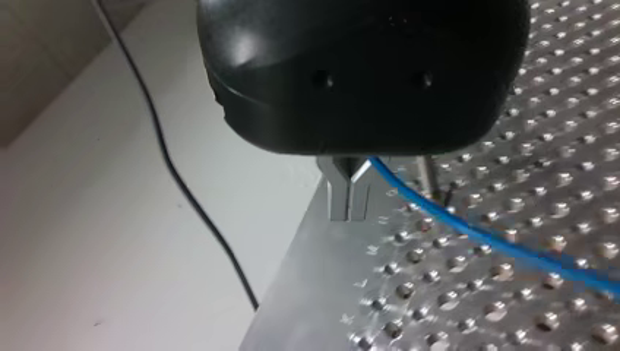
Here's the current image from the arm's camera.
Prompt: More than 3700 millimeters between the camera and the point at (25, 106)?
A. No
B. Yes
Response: A

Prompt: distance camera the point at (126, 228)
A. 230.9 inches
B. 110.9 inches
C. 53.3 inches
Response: C

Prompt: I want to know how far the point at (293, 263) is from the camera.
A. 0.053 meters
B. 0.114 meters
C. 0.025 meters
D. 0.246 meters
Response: D

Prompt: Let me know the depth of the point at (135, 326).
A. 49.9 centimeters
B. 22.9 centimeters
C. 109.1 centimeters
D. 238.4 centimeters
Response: C

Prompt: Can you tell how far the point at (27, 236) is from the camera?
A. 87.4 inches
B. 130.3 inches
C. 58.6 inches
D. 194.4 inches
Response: C

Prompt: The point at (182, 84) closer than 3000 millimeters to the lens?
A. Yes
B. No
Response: A

